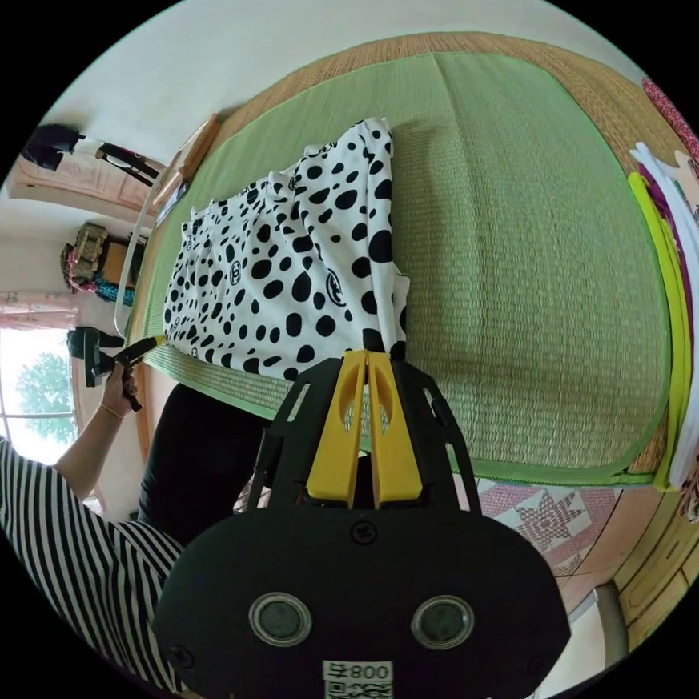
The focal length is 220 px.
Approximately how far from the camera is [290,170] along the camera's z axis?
0.296 metres

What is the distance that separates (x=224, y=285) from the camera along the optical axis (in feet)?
1.182

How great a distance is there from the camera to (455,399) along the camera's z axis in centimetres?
18.7

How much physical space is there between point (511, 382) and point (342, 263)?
19.6cm

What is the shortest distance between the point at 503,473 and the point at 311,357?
23.3cm

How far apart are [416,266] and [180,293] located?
0.523 metres

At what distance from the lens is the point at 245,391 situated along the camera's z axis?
299 millimetres

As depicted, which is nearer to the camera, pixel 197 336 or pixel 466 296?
pixel 466 296

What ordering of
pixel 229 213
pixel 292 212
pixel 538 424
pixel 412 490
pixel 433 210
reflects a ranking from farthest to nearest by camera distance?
pixel 229 213, pixel 292 212, pixel 433 210, pixel 538 424, pixel 412 490

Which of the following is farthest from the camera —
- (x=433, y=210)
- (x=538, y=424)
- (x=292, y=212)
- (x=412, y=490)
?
(x=292, y=212)

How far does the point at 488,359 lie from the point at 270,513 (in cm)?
19.7

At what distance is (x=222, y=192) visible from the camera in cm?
44.3

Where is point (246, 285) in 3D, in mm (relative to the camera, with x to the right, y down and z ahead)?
(-158, -98, 316)

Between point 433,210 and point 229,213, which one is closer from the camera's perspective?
point 433,210

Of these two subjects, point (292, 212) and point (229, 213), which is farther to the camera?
point (229, 213)

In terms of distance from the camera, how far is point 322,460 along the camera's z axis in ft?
0.218

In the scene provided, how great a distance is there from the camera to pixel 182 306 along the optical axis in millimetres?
431

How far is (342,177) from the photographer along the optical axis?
0.248m

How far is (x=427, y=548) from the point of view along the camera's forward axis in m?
0.038

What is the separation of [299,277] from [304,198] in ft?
0.395

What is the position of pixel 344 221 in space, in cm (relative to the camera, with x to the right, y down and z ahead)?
(-0.7, -14.7, 23.5)

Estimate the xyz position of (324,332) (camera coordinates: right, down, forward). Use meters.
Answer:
(-0.027, -0.018, 0.241)

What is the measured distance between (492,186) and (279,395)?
34.7 cm
